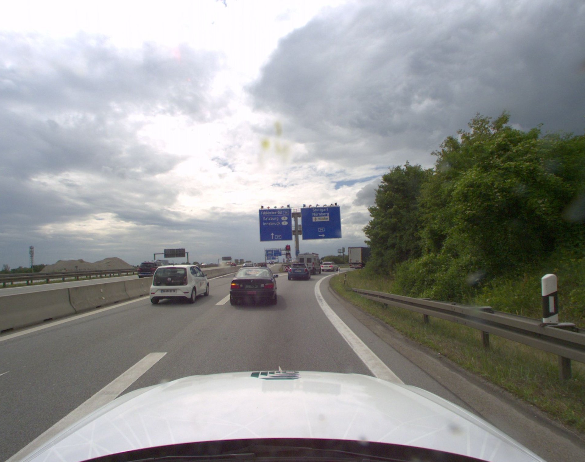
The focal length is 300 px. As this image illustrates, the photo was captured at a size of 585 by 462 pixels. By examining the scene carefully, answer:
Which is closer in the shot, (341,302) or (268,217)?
(341,302)

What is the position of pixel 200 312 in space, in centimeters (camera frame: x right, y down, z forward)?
(-285, 248, 873)

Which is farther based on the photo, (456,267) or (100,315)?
(456,267)

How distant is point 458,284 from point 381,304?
10.7ft

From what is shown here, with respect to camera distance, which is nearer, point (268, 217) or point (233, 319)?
point (233, 319)

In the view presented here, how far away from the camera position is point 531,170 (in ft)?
31.6

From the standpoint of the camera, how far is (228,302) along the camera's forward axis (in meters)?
10.8

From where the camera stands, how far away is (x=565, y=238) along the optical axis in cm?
975

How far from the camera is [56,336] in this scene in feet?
18.8

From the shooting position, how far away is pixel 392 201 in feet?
78.5

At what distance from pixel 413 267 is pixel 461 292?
3283 millimetres

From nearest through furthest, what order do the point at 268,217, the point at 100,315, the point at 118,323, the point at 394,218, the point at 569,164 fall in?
the point at 118,323
the point at 100,315
the point at 569,164
the point at 394,218
the point at 268,217

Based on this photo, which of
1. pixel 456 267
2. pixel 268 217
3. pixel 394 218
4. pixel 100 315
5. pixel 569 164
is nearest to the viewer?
pixel 100 315

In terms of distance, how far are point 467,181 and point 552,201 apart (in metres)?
2.24

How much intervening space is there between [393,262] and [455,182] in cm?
1071

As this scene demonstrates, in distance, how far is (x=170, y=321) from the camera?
732 centimetres

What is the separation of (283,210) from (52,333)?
4722 centimetres

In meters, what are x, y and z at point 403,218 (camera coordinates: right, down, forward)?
(7.61, -0.74, 21.29)

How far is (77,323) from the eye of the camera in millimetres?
7029

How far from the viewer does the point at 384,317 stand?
24.9ft

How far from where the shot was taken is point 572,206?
9.74m

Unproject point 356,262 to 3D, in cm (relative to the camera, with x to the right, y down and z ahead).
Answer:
(1150, 593, 5493)

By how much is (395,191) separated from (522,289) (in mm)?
16430
